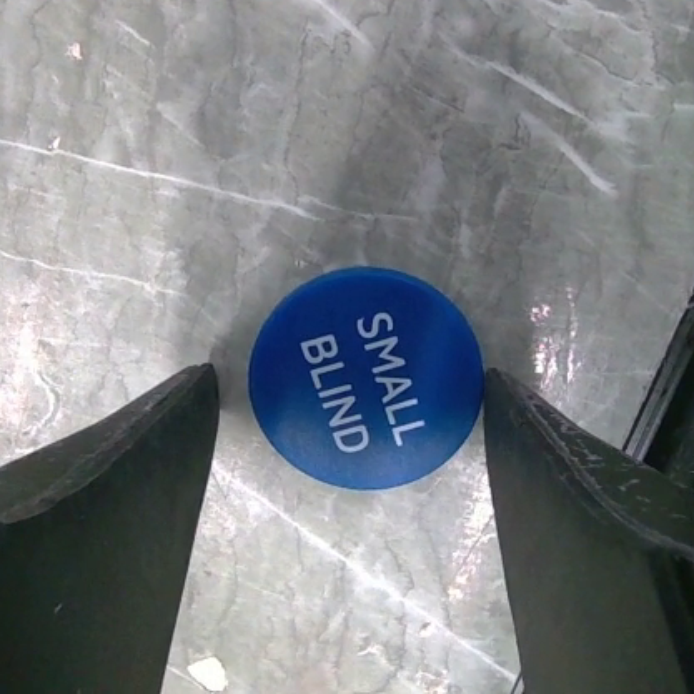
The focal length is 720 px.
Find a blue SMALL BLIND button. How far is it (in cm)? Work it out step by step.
Pixel: (366, 360)
Edges: (365, 268), (365, 488)
Size in pixels = 488 − 268 = 220 px
True size ≈ 4.7 cm
Depth = focal length × true size ÷ size in pixels = 720 × 4.7 ÷ 220 = 15.4 cm
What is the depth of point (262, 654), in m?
0.174
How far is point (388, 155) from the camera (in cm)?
14.0
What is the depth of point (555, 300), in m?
0.147
